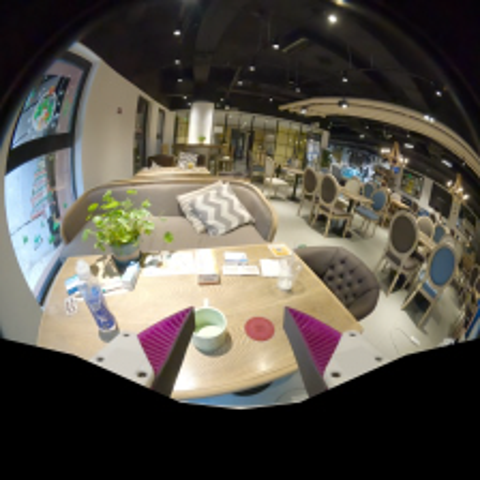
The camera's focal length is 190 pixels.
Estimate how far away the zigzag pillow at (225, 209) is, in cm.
159.2
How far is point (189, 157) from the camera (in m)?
3.754
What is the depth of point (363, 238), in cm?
300.7
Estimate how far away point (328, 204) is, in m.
2.667
